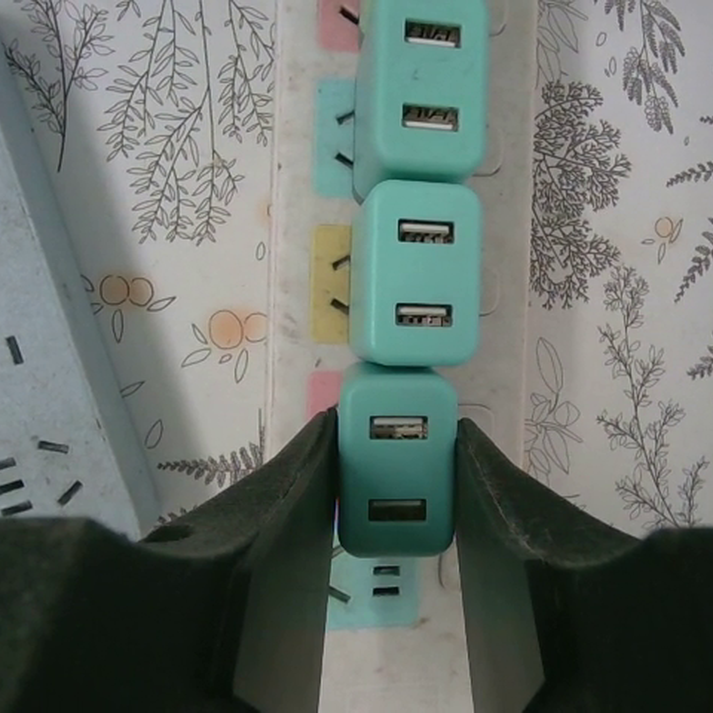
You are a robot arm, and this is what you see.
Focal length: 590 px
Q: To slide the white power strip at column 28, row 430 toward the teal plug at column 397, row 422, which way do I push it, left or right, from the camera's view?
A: Right
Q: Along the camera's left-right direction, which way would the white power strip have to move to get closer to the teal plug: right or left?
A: Right
